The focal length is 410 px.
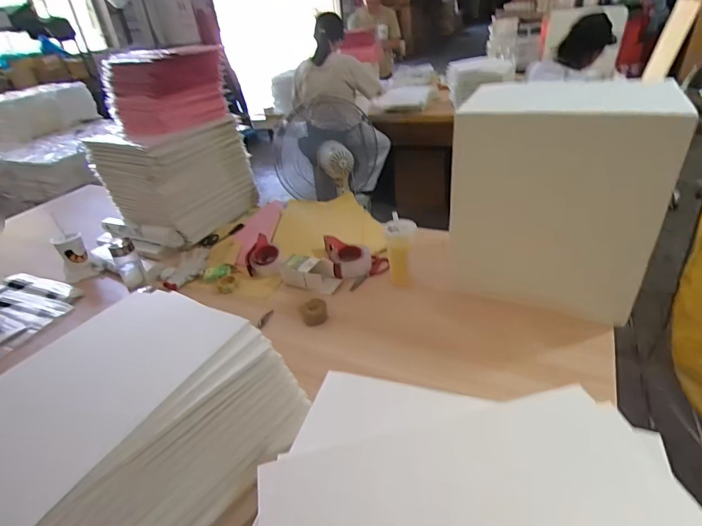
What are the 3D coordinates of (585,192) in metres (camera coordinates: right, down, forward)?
(0.583, -0.176, 1.032)

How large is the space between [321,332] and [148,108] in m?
0.876

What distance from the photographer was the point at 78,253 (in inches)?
51.71

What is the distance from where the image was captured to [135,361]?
0.882 meters

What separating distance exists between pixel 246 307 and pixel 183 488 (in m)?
0.652

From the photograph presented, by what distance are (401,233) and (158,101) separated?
86.5 cm

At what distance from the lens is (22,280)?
4.224ft

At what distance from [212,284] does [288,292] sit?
24.7 cm

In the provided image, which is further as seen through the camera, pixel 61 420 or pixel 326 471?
pixel 61 420

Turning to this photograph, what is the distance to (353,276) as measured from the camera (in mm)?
1208

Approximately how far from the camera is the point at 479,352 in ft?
3.460

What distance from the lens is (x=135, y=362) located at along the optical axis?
34.82 inches

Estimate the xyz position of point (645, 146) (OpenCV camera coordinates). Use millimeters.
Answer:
(687, -273, 967)

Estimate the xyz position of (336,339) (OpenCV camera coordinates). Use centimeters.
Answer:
(-3.7, 18.9, 103.1)

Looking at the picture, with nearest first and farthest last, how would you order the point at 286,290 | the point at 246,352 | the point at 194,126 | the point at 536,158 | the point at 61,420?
the point at 246,352, the point at 61,420, the point at 536,158, the point at 286,290, the point at 194,126

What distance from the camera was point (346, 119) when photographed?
7.774 feet

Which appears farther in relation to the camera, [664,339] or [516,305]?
[664,339]

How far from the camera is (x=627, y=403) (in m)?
1.522

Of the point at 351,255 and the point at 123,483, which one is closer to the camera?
the point at 123,483

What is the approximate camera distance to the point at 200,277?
126.6 centimetres

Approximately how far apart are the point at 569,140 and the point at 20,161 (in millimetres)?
2367

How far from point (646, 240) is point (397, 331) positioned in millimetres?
648

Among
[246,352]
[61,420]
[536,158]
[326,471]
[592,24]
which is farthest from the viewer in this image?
[592,24]
